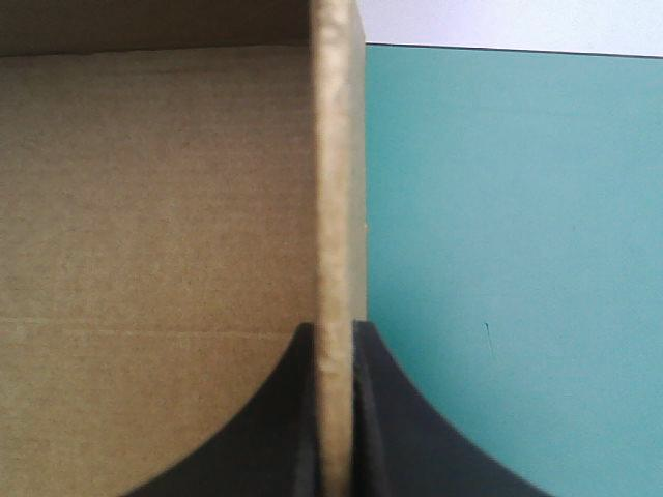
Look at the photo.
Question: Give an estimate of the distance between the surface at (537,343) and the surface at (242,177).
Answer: 0.236 m

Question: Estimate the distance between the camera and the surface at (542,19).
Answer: 0.412 m

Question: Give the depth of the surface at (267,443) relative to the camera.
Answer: 0.071 m

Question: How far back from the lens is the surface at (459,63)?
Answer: 0.412 m

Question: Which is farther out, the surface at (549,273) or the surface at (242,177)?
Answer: The surface at (549,273)

